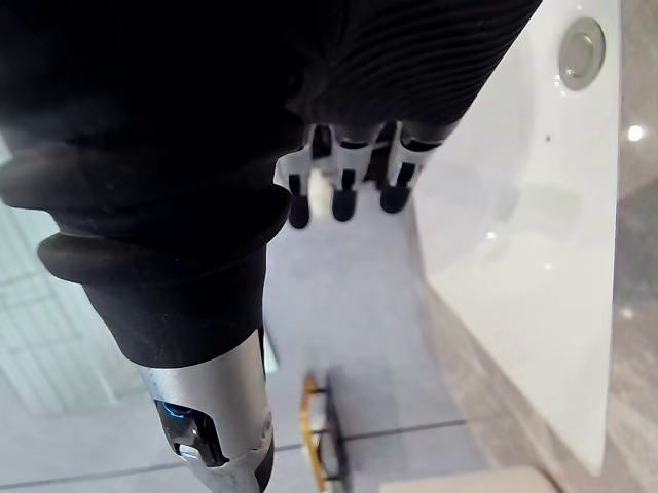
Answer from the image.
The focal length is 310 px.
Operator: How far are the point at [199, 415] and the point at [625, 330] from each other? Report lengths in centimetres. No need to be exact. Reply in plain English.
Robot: Around 26 cm, point to point.
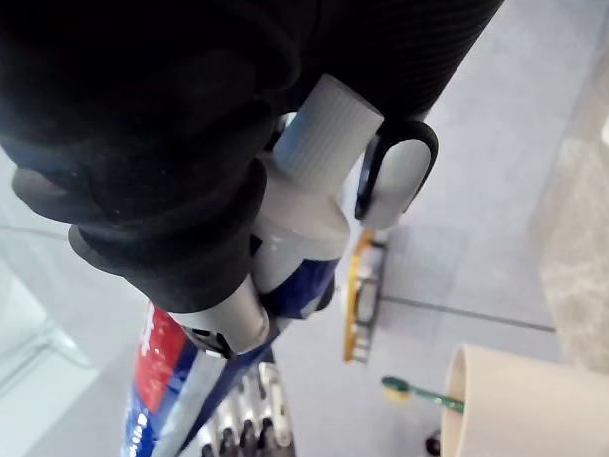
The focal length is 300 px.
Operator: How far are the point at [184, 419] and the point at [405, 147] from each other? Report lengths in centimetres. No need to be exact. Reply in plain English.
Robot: Around 14 cm, point to point.
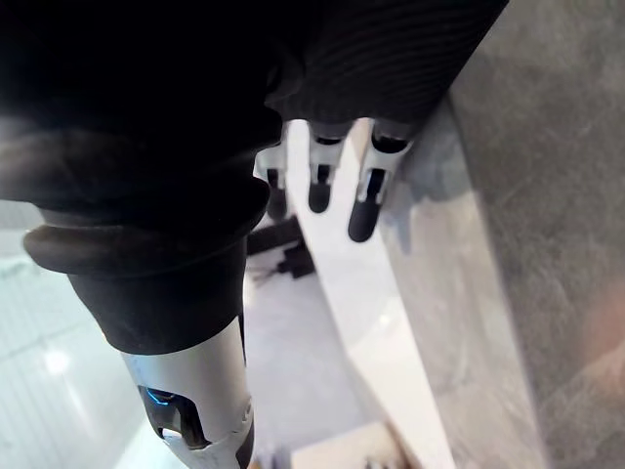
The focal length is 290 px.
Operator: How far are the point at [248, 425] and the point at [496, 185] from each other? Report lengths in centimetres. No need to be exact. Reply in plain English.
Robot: Around 12 cm, point to point.
